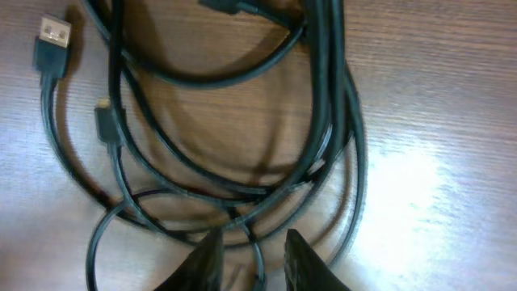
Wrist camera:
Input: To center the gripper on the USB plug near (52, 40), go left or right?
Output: Left.
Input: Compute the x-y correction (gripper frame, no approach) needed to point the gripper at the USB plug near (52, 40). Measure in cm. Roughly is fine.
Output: 11 cm to the left, then 6 cm up.
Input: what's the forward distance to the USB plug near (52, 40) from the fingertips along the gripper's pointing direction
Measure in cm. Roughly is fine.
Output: About 8 cm.
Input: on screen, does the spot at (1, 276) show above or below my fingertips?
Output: Below.
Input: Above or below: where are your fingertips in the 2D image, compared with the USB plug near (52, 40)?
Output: Below.
